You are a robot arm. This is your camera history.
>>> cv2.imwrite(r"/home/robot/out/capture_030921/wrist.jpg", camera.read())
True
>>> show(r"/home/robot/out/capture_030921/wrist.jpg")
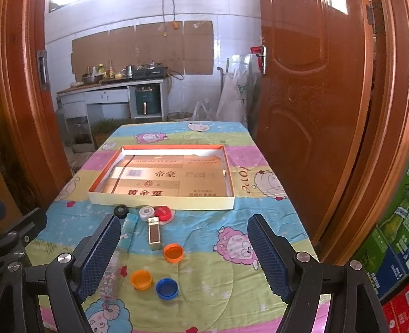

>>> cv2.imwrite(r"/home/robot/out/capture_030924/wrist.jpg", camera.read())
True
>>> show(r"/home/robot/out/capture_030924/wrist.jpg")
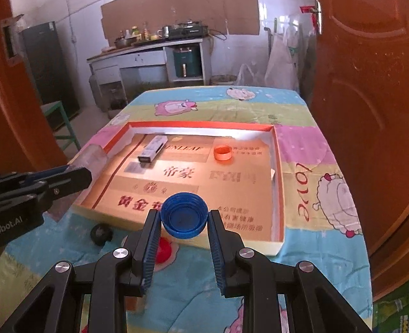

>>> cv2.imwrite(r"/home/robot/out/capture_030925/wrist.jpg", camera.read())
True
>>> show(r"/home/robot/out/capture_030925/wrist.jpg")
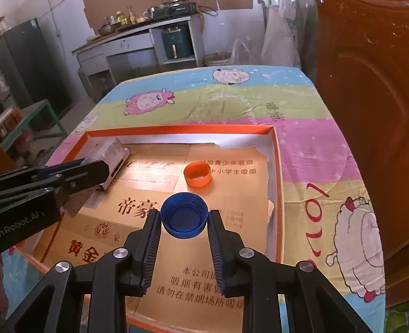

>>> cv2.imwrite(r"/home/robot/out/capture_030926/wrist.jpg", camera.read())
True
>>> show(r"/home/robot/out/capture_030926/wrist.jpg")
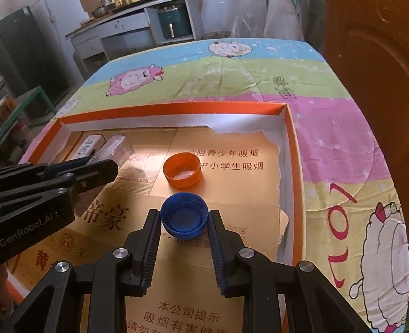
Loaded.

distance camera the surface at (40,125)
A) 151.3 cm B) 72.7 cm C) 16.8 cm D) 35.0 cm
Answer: A
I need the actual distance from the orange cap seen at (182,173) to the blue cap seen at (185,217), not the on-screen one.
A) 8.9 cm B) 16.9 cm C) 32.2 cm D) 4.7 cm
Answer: D
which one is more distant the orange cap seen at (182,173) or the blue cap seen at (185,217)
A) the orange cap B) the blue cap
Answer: A
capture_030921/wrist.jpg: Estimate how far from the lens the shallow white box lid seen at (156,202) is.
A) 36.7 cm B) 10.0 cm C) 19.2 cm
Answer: A
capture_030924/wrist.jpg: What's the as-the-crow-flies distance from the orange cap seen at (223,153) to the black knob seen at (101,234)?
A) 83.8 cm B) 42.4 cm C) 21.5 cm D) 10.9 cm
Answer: C
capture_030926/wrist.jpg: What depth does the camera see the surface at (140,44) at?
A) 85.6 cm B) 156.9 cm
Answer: B
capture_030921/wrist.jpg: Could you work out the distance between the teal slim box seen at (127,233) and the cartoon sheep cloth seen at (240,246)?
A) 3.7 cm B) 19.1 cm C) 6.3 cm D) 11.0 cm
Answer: B
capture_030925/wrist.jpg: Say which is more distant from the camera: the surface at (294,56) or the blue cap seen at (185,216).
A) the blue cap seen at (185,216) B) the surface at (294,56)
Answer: B
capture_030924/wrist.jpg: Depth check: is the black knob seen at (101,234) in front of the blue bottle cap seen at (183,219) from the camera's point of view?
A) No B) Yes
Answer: A
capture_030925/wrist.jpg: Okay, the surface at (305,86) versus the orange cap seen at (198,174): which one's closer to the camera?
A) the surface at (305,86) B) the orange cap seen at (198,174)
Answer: B
